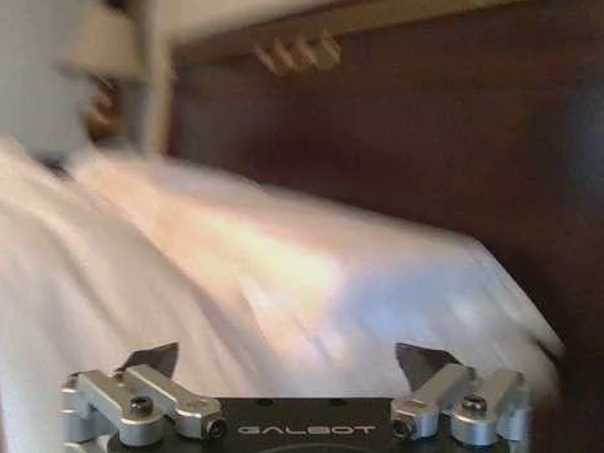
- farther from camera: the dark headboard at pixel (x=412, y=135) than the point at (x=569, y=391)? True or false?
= true
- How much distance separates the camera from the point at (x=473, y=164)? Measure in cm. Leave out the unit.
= 96.1
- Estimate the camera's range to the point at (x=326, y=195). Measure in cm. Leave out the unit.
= 129.2
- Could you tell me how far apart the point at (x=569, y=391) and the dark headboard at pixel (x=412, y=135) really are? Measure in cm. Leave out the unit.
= 56.1
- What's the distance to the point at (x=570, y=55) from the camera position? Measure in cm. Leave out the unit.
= 83.4
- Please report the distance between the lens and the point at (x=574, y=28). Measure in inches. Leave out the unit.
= 32.8
